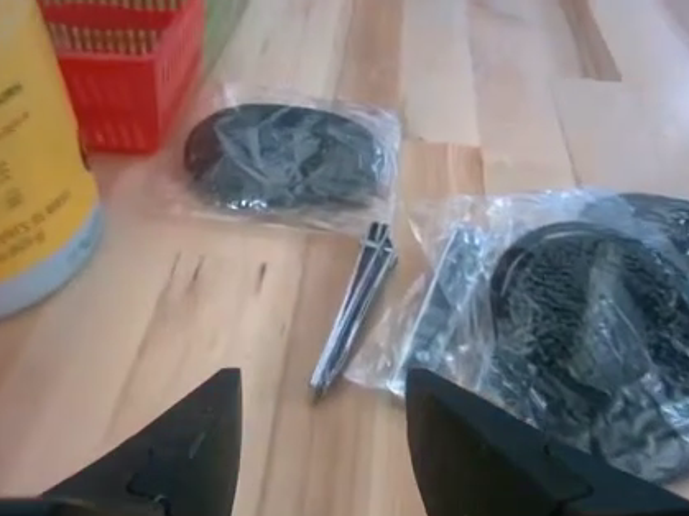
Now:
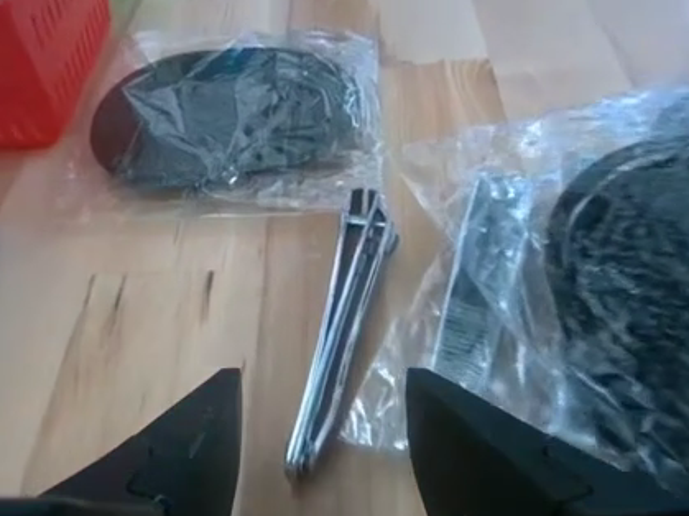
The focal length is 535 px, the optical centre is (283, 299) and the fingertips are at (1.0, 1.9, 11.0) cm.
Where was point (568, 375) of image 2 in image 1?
[492, 356]
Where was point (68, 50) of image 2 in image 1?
[174, 87]
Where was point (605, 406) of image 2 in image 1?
[511, 377]
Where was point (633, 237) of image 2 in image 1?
[545, 279]
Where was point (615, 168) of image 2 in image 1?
[544, 236]
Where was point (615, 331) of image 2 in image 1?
[524, 332]
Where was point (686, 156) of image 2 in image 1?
[587, 236]
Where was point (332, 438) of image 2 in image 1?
[340, 375]
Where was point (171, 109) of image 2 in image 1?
[249, 146]
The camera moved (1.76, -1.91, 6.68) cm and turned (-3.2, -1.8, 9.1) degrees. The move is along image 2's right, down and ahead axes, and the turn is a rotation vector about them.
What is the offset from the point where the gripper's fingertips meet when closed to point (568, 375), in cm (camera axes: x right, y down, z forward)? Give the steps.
In image 1: (492, 356)
Lens distortion: small
Without the rotation = (492, 356) rotated by (3.2, 1.8, -9.1) degrees = (515, 291)
Shift in y = 291 - 375 = -84 px
Pixels from centre = 291 - 299 = -8 px
Depth = (focal length × move down - pixels from centre × move ahead) / shift = (535 × (-1.91) - (-8) × 6.68) / (-84) = (-1021.85 - (-53.44)) / (-84) = -968.41 / (-84) = 11.5 cm
Right of the camera = (x - centre x) × depth / focal length = (568 - 283) × 11.5 / 535 = 6.1 cm
Down from the camera = (y - centre y) × depth / focal length = (375 - 299) × 11.5 / 535 = 1.6 cm
Offset = (right, down, depth) - fingertips = (6.1, 1.6, 11.5) - (1.0, 1.9, 11.0) = (5.1, -0.3, 0.5) cm
Is that point where the fingertips would close? no
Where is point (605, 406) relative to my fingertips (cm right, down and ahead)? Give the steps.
In image 1: (511, 377)
Lens distortion: small
Without the rotation = (511, 377) rotated by (3.2, 1.8, -9.1) degrees = (537, 309)
Shift in y = 309 - 406 = -97 px
Pixels from centre = 309 - 299 = 10 px
Depth = (focal length × move down - pixels from centre × move ahead) / shift = (535 × (-1.91) - 10 × 6.68) / (-97) = (-1021.85 - 66.8) / (-97) = -1088.65 / (-97) = 11.2 cm
Right of the camera = (x - centre x) × depth / focal length = (605 - 283) × 11.2 / 535 = 6.7 cm
Down from the camera = (y - centre y) × depth / focal length = (406 - 299) × 11.2 / 535 = 2.2 cm
Offset = (right, down, depth) - fingertips = (6.7, 2.2, 11.2) - (1.0, 1.9, 11.0) = (5.7, 0.3, 0.2) cm
Is that point where the fingertips would close? no
